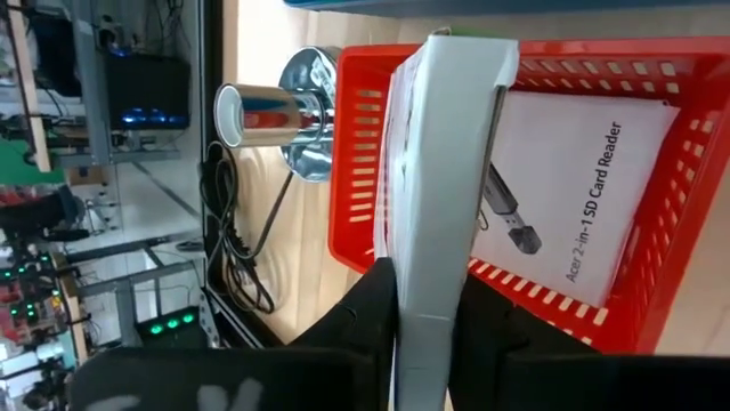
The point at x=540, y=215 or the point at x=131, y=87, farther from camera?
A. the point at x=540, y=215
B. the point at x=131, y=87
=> B.
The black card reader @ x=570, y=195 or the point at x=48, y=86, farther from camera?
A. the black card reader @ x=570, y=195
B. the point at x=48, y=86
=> B.
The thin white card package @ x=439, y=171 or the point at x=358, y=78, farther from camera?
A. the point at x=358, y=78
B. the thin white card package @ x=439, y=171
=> A.
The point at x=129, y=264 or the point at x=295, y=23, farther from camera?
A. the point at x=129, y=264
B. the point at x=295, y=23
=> A.
